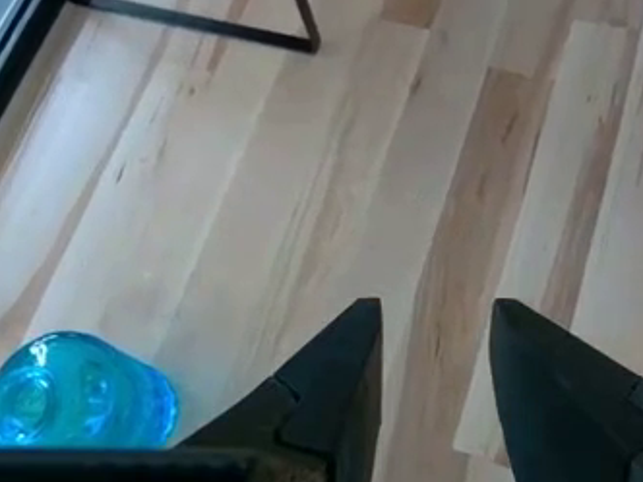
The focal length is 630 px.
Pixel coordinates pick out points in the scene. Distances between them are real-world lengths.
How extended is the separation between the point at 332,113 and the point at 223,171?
0.260 feet

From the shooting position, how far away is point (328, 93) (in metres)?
0.412

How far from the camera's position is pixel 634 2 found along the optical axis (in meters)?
0.383

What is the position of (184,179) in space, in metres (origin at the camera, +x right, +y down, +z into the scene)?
(-0.087, -0.040, 0.415)

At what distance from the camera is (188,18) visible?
455mm

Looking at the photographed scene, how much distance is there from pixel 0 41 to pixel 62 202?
135 mm

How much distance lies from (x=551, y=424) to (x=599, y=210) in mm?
306

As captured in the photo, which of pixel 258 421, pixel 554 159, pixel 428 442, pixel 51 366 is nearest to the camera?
pixel 258 421

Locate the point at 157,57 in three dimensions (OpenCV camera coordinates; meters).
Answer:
(-0.114, -0.130, 0.450)

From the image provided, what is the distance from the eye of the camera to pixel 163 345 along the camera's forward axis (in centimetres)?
38.4

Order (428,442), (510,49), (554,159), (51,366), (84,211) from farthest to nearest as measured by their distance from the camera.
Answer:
(84,211)
(510,49)
(554,159)
(428,442)
(51,366)

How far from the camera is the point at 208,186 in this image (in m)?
0.410

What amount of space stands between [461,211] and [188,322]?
175 millimetres

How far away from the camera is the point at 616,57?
0.374m

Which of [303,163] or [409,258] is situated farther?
[303,163]

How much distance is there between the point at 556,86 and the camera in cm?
37.7

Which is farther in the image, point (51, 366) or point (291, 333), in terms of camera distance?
point (291, 333)

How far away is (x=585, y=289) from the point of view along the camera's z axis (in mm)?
338

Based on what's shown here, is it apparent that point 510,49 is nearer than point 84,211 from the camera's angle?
Yes

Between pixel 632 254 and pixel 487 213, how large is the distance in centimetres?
8.5

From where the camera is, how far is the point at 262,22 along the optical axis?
44.1 cm

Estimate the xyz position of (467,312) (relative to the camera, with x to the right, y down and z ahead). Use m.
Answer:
(0.083, 0.040, 0.349)

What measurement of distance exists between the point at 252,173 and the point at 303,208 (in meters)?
0.042
